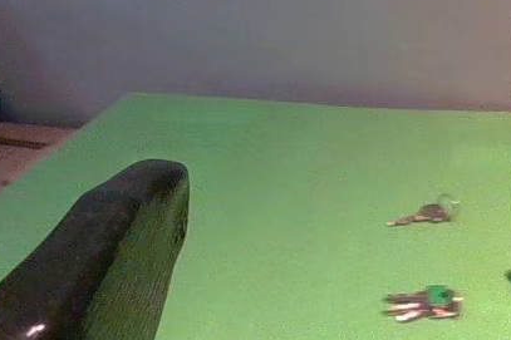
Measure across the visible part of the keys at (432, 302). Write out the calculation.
Physical size ≈ 5.5 cm
Opposite edges: (387, 306), (463, 300)
Size in the image = sqrt((463 - 387)^2 + (306 - 300)^2) = 76 px
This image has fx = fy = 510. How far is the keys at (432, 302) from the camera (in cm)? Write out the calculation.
Distance from the camera = focal length * physical size / size in the image = 510 * 5.5 / 76 = 36.9 cm
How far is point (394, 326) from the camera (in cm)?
35.8
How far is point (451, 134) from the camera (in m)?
0.565
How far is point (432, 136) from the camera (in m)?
0.566
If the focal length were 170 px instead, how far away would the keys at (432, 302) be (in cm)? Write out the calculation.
Distance from the camera = focal length * physical size / size in the image = 170 * 5.5 / 76 = 12.3 cm
